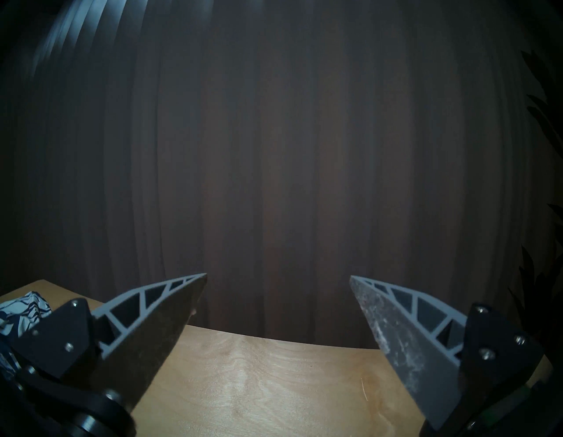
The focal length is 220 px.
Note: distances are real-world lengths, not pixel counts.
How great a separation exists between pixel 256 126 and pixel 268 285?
630mm

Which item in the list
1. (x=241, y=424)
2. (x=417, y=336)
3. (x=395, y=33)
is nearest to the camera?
(x=417, y=336)

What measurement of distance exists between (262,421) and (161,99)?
1110mm

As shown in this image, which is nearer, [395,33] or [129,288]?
[395,33]

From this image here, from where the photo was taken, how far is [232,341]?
33.8 centimetres

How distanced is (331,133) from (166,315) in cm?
76.9

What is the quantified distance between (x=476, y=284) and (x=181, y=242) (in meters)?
1.231

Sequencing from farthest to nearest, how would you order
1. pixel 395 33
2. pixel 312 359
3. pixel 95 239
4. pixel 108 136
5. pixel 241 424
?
pixel 95 239 → pixel 108 136 → pixel 395 33 → pixel 312 359 → pixel 241 424

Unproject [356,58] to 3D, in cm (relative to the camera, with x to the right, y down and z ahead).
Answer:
(27.6, -56.1, 68.2)

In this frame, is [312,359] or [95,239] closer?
[312,359]

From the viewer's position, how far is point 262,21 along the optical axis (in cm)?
73.4

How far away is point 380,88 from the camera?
681 millimetres

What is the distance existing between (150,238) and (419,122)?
1196 millimetres

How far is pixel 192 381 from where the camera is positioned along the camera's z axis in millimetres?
254

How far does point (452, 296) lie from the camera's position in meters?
0.727

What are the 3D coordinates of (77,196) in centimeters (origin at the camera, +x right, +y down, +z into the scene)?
(-110.0, -11.1, 100.5)

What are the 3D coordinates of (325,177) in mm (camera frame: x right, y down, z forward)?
(169, -140, 757)

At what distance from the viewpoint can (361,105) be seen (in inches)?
27.58

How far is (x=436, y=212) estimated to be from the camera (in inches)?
27.62

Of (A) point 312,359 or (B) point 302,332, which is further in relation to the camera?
(B) point 302,332

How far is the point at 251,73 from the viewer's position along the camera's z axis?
0.773 metres

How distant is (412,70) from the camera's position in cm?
65.1

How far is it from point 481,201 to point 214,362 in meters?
0.952
